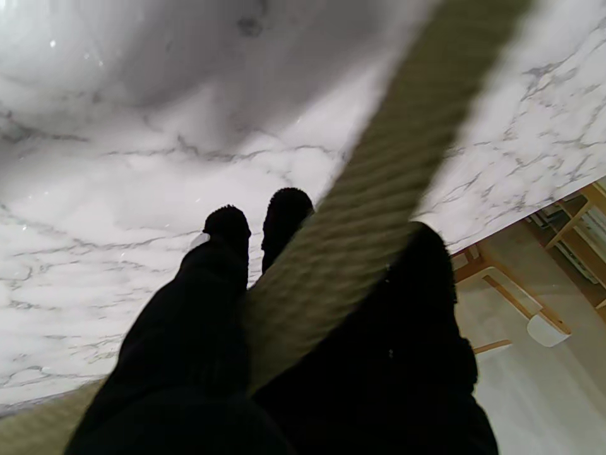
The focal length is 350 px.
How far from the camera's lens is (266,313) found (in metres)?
0.085

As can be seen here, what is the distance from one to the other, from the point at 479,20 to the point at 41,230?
0.189 m

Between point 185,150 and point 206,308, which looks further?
point 185,150

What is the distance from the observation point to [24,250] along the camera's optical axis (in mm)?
153

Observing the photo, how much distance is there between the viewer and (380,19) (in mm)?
125

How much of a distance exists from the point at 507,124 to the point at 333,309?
7.75 inches

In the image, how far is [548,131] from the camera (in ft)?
0.816

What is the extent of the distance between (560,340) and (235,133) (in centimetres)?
62.2

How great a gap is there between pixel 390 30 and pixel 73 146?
0.122 metres

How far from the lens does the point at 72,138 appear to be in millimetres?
116

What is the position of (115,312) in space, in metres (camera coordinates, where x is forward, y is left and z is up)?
(0.243, 0.139, -0.063)

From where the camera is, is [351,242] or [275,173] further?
[275,173]

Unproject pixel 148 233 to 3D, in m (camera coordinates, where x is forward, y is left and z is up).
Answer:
(0.178, 0.083, -0.003)

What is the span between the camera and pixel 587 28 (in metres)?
0.173

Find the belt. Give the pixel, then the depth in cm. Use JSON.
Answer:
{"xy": [380, 171], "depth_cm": 9.2}

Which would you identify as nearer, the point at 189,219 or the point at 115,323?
the point at 189,219

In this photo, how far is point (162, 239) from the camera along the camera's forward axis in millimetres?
188

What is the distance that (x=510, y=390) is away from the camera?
1.763 ft
